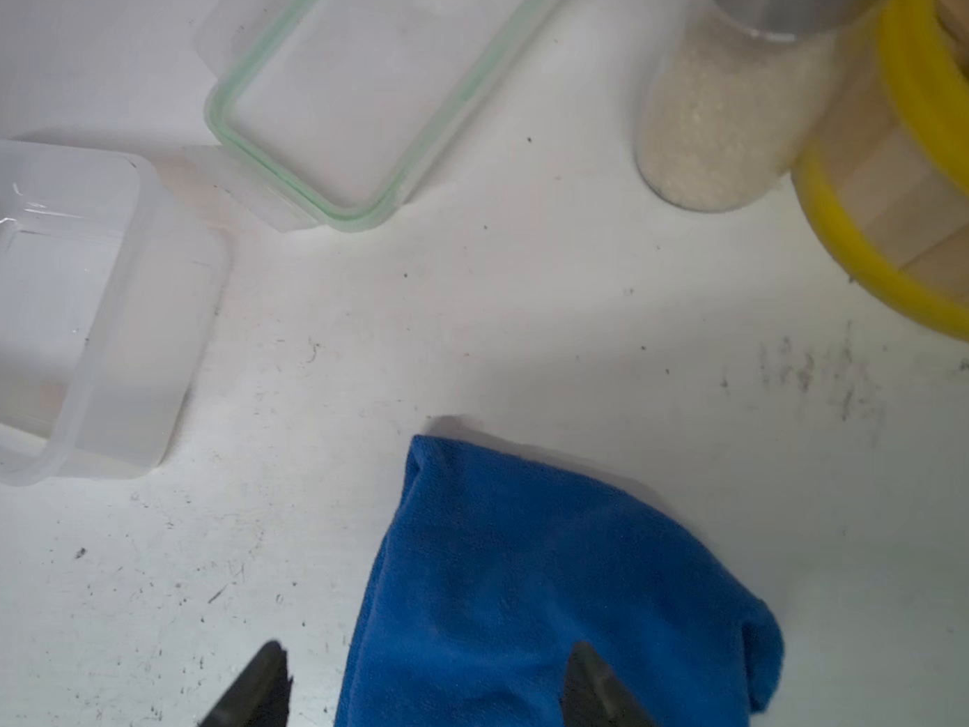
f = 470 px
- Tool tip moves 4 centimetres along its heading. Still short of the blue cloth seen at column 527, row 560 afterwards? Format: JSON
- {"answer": true}
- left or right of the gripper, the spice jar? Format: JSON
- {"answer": "right"}
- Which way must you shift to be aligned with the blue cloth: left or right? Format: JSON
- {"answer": "right"}
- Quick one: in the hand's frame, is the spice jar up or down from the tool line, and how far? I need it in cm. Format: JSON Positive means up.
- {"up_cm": 10.8}
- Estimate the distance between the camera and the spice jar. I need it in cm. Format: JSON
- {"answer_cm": 16.1}
